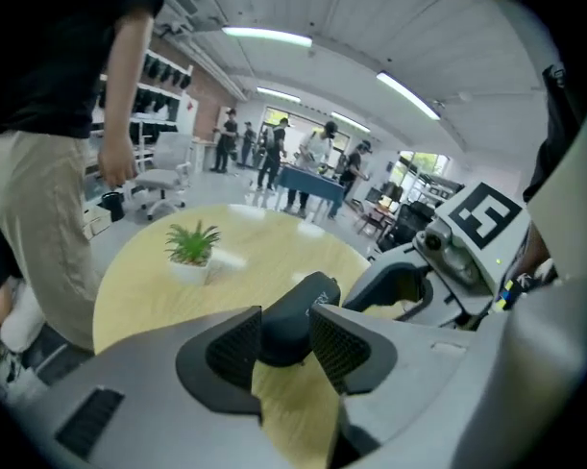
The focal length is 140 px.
Operator: Work out how far point (189, 317) is from the camera's viewpoint.
Robot: approximately 0.15 m
Operator: Work out how far point (185, 131) is from the camera's viewpoint.
Robot: approximately 1.95 m
Operator: Work out how far point (169, 208) is from the camera's viewpoint.
Robot: approximately 1.44 m
Operator: Work out how far point (208, 282) is from the camera's viewpoint.
Robot: approximately 0.20 m
Operator: Work out how far point (205, 177) is from the camera's viewpoint.
Robot: approximately 3.04 m
Operator: Work out how far point (361, 106) is from the camera's viewpoint.
Robot: approximately 2.96 m
